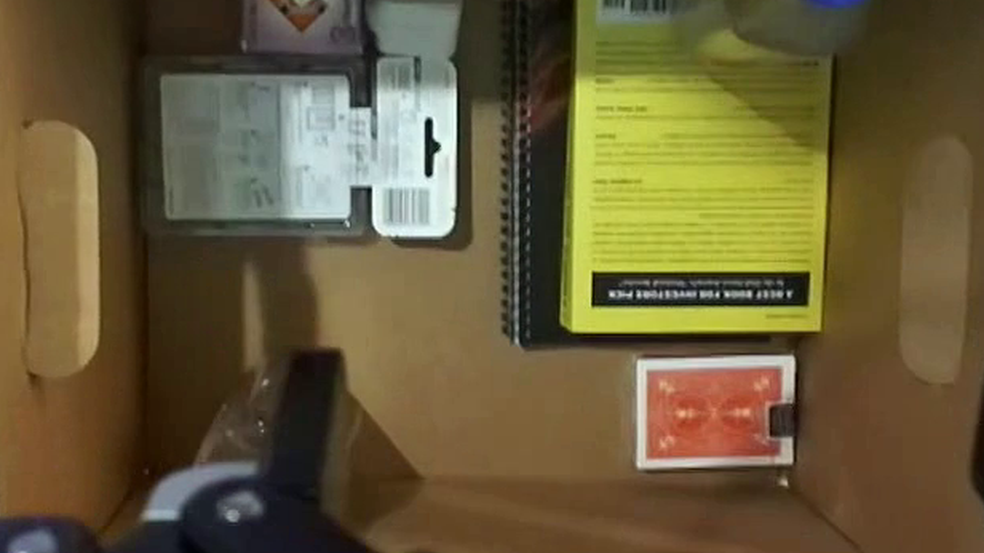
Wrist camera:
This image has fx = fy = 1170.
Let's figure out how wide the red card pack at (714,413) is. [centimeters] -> Around 6.6 centimeters.
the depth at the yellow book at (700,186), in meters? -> Around 0.634 meters.
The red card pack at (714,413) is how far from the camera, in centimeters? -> Around 67.5 centimeters.
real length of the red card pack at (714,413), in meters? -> Around 0.092 meters.
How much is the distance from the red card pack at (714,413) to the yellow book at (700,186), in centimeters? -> Around 13.5 centimeters.
